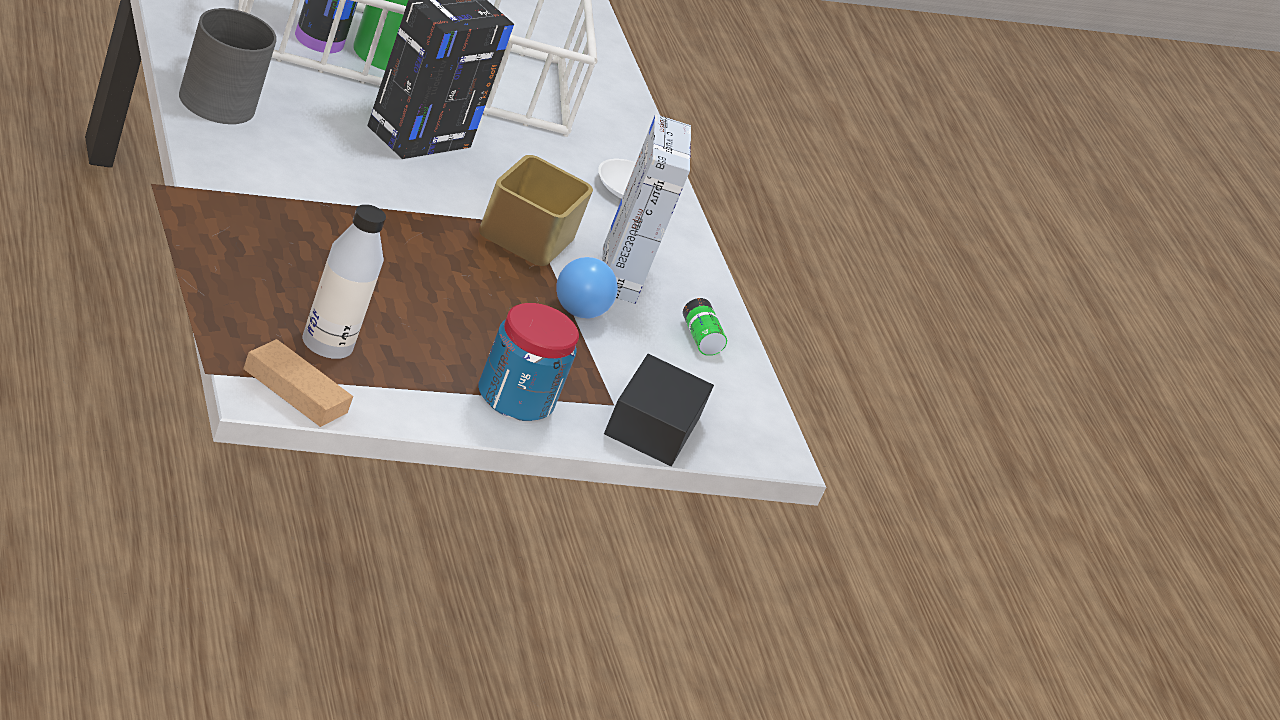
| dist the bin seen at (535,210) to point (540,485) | 1.35 m |
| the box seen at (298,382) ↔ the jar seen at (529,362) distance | 0.23 m |
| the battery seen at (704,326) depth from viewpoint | 2.91 m |
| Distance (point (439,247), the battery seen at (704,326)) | 0.30 m |
